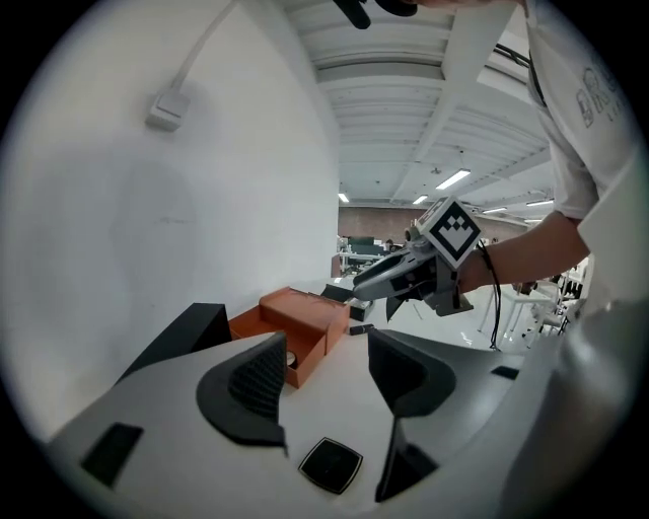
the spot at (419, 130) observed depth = 153.8 cm
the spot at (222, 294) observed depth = 43.1 cm
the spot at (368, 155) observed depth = 247.6 cm
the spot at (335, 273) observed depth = 196.9 cm
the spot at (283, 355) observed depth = 8.2 cm
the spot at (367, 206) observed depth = 486.2 cm
